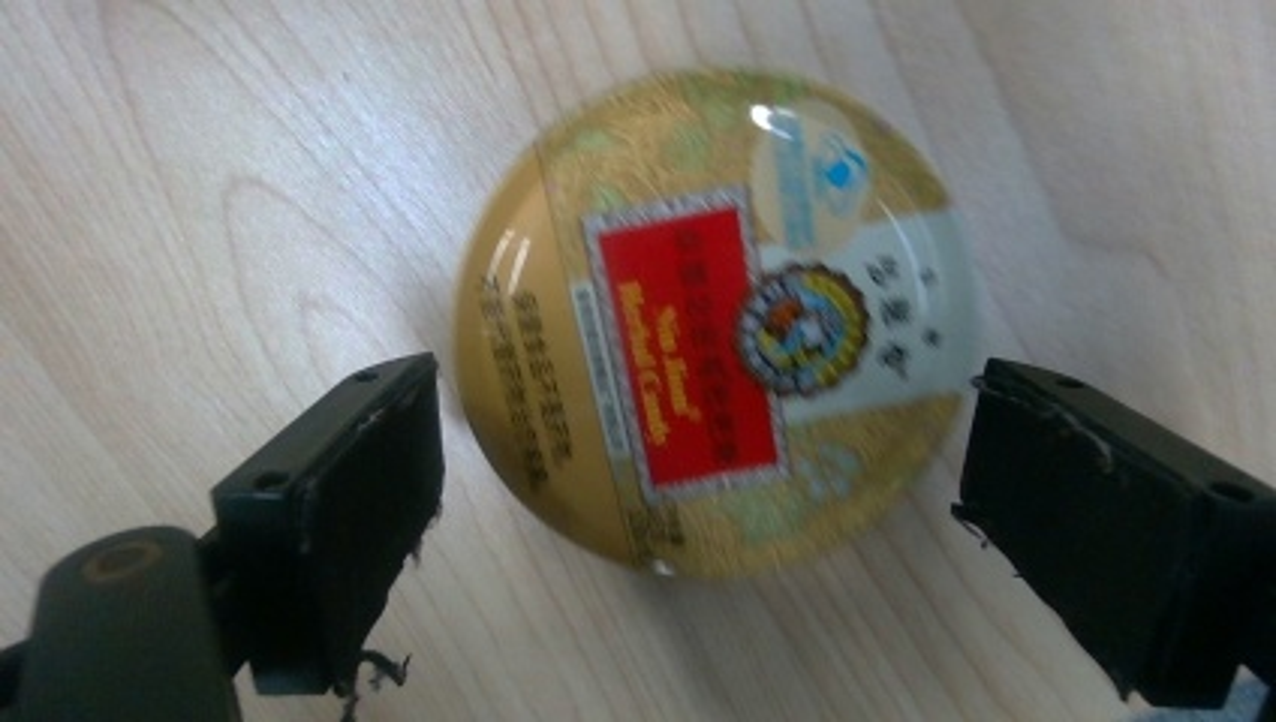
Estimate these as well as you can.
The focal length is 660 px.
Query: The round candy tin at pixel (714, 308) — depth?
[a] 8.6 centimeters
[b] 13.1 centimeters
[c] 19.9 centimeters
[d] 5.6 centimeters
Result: a
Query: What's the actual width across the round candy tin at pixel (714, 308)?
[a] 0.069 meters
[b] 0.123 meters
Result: a
